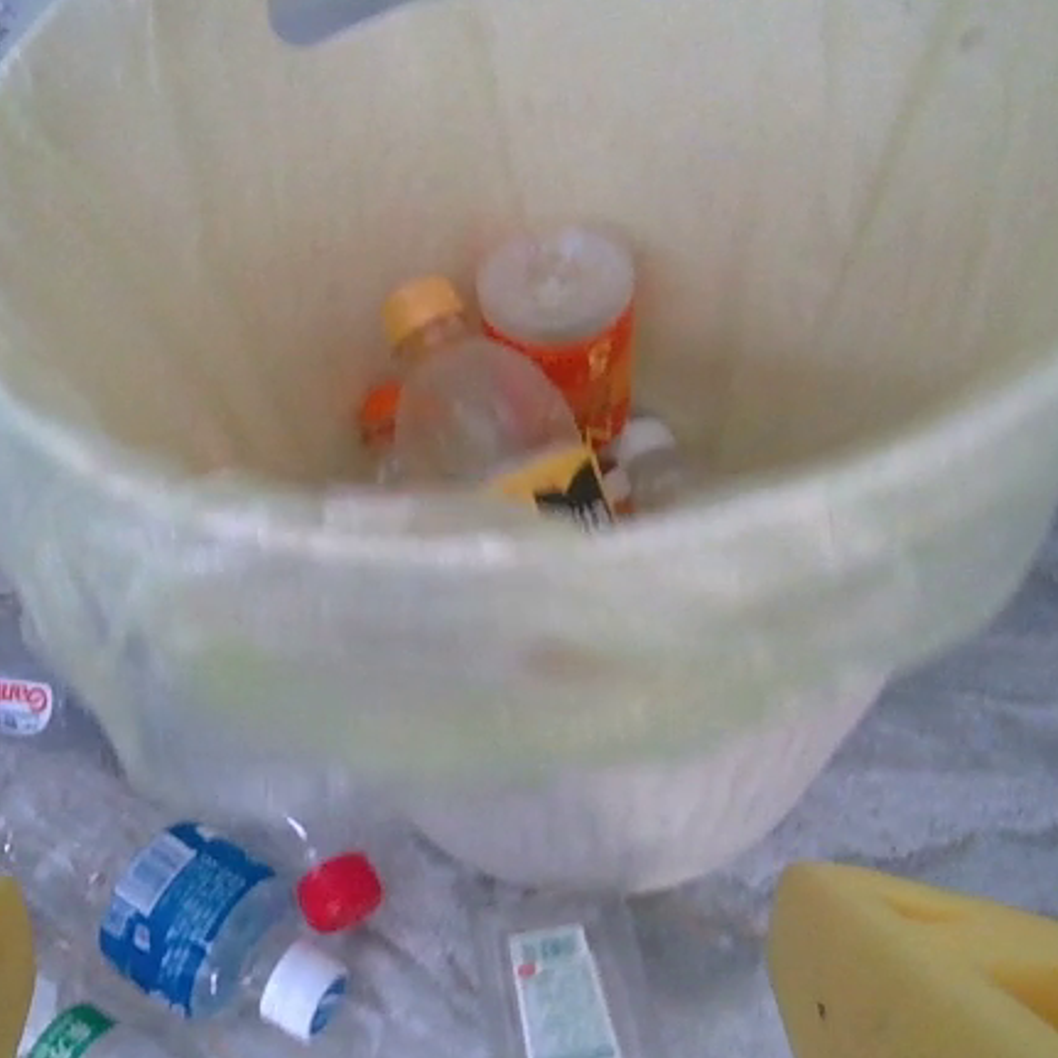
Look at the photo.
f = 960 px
1. Suppose the image is mirrored across its horizontal midline. Is the white cap at 300,995 then right or left of centre?
left
2. Should someone behind the camera, looking the same way, grab the red cap at 339,889 with their right or left hand if they want to reach across their body?
right
